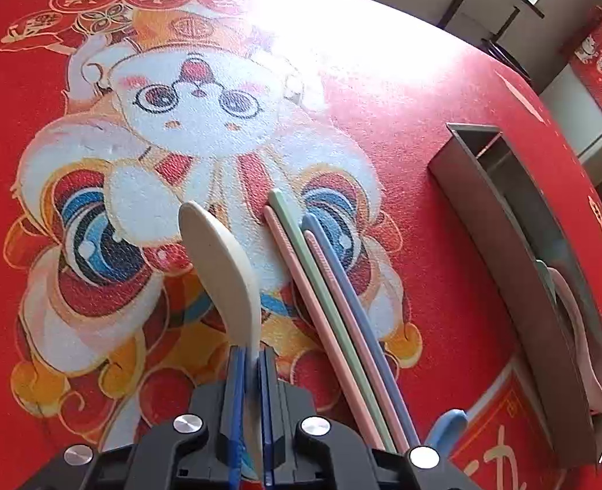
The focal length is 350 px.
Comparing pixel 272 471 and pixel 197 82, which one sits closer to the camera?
pixel 272 471

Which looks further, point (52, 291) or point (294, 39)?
point (294, 39)

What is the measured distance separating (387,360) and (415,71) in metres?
0.328

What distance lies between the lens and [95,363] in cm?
11.7

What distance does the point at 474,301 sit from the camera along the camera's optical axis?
0.214m

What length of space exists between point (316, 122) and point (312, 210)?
77mm

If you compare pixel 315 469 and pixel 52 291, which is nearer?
pixel 315 469

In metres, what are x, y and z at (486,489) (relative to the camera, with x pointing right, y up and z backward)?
(0.119, -0.141, -0.154)

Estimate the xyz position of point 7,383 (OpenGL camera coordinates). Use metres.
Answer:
(-0.114, -0.054, -0.096)

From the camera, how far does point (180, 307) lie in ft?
0.465

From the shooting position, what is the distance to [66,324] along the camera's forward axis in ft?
0.389

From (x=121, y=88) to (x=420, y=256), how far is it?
21.4 centimetres

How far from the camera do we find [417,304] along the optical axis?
192 mm

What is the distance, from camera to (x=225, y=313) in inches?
5.05

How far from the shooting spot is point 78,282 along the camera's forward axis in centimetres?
12.8

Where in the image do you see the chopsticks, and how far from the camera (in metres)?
(333, 308), 0.160 metres

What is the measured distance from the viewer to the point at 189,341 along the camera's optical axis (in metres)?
0.137

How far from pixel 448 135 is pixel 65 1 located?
1.264 ft

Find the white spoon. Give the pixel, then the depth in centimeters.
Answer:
[221,264], 12.6 centimeters
